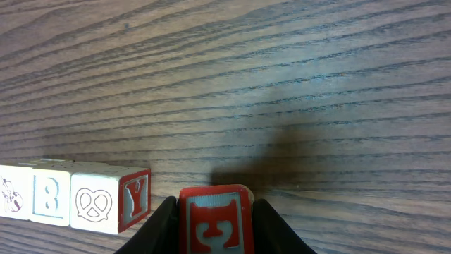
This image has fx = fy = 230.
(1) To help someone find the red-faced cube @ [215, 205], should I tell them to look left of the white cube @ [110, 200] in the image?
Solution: no
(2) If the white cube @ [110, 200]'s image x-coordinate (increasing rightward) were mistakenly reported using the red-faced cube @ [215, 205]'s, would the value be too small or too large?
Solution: too large
